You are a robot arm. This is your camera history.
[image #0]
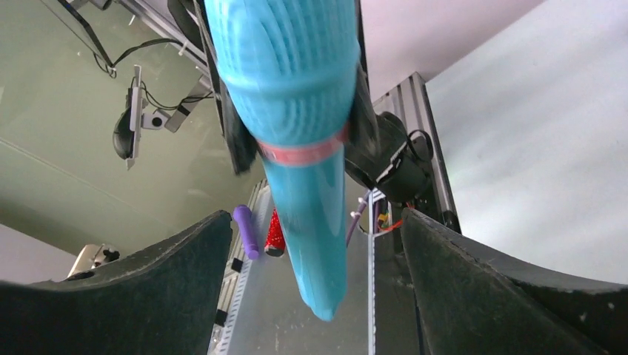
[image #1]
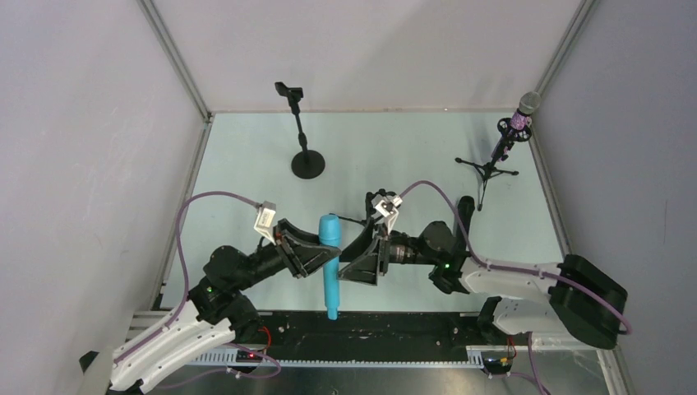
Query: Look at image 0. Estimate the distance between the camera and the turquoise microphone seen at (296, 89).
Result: 9.2 centimeters
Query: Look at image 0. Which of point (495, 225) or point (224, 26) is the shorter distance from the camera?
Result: point (224, 26)
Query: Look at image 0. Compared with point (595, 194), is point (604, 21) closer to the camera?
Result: no
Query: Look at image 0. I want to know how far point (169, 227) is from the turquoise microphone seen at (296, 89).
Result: 152.6 centimeters
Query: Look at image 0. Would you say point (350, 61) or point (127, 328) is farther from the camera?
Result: point (350, 61)
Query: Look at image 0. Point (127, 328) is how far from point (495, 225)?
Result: 36.2 centimeters
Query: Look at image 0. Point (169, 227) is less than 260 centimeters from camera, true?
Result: yes
